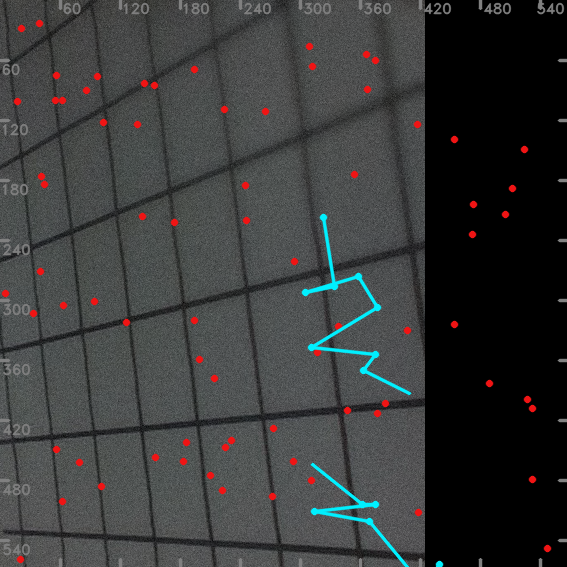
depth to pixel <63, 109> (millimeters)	484
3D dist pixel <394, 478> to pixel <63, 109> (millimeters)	252
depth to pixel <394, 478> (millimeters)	332
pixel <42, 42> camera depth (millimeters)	499
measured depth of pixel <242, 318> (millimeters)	388
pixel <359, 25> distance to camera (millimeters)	340
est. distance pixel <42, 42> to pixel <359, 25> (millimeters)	211
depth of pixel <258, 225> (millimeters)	380
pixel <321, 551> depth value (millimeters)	359
